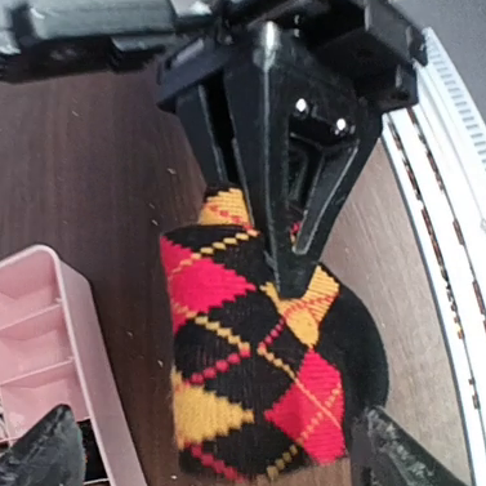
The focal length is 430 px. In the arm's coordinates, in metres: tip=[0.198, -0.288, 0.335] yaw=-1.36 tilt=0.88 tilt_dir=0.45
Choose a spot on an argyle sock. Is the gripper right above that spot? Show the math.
Argyle sock: pixel (273, 374)
Where the gripper would land: (230, 429)
Offset right in the image ≈ 0.010 m
Offset up in the image ≈ 0.015 m
Image right, in the arm's axes = (cos(yaw), sin(yaw)) = (cos(-1.36), sin(-1.36)) = (0.209, -0.978)
Image up, in the arm's axes = (-sin(yaw), cos(yaw)) = (0.978, 0.209)
Move = offset right · image right + offset up · image up = 0.010 · (0.209, -0.978) + 0.015 · (0.978, 0.209) = (0.017, -0.007) m
Target = tip + move = (0.198, -0.288) + (0.017, -0.007) = (0.215, -0.295) m
Distance to move = √(0.017² + (-0.007)²) = 0.018 m
Lined up (within 0.02 m)? 0.018 < 0.02, so yes
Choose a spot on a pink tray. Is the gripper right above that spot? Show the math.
Pink tray: pixel (10, 335)
Where the gripper would land: (230, 429)
Offset right in the image ≈ -0.320 m
Offset up in the image ≈ 0.058 m
Image right, in the arm's axes = (cos(yaw), sin(yaw)) = (cos(-1.36), sin(-1.36)) = (0.209, -0.978)
Image up, in the arm's axes = (-sin(yaw), cos(yaw)) = (0.978, 0.209)
Move = offset right · image right + offset up · image up = -0.320 · (0.209, -0.978) + 0.058 · (0.978, 0.209) = (-0.010, 0.325) m
Target = tip + move = (0.198, -0.288) + (-0.010, 0.325) = (0.188, 0.037) m
Distance to move = √((-0.010)² + 0.325²) = 0.325 m
Lined up (within 0.02 m)? 0.325 ≥ 0.02, so no
